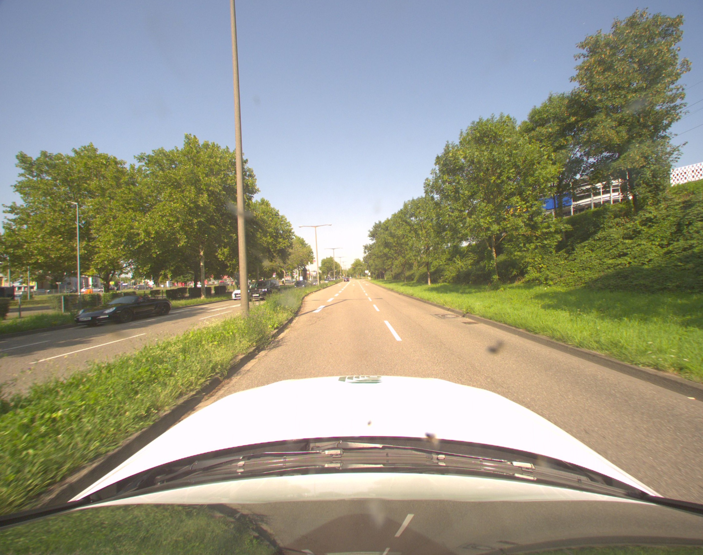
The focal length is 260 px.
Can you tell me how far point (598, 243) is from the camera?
1533cm

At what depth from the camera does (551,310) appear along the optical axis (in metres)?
7.41

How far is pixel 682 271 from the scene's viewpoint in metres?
8.95

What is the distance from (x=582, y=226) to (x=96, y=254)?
40028 millimetres

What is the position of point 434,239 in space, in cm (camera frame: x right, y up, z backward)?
(498, 230, -1668)

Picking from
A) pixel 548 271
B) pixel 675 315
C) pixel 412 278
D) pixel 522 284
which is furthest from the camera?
pixel 412 278

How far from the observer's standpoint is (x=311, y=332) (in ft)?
24.4

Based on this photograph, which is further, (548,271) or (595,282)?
(548,271)

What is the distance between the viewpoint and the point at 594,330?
5430 millimetres

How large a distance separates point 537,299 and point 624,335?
548 centimetres

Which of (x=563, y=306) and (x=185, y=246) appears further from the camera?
(x=185, y=246)

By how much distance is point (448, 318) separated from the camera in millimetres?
9765

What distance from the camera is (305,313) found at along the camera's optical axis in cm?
1173

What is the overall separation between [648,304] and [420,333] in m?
6.32

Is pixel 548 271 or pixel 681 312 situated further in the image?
pixel 548 271

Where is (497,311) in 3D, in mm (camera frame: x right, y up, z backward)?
(4491, -1115, -8368)

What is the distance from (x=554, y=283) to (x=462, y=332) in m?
11.0

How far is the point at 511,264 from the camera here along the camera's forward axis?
63.2 feet

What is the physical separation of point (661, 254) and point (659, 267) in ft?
7.18

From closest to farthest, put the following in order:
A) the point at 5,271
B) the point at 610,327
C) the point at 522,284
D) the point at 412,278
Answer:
the point at 610,327 → the point at 522,284 → the point at 5,271 → the point at 412,278

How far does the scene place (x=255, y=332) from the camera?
5.55m

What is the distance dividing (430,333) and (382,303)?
338 inches

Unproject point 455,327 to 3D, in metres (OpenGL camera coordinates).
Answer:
(3.00, -1.54, -7.98)
